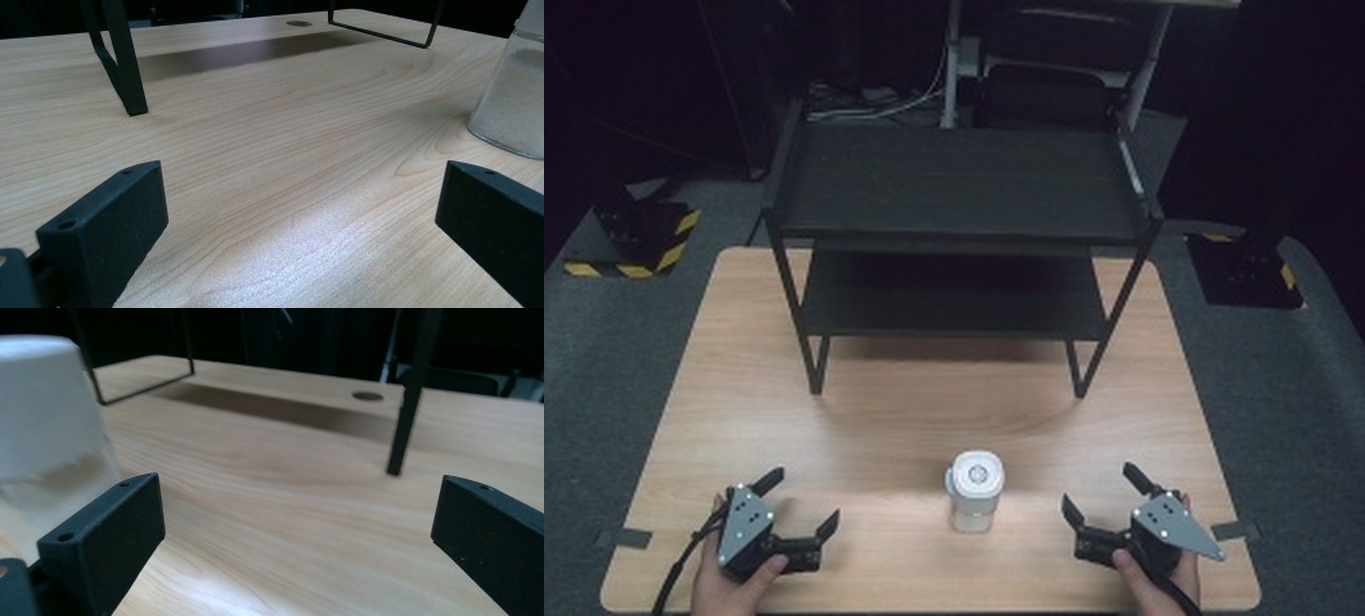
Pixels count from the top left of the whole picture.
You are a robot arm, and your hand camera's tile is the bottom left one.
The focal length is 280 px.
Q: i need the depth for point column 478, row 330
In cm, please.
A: 93.3 centimetres.
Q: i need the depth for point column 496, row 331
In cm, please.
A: 92.9 centimetres.
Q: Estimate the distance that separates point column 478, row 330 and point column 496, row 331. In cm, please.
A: 5.3 centimetres.
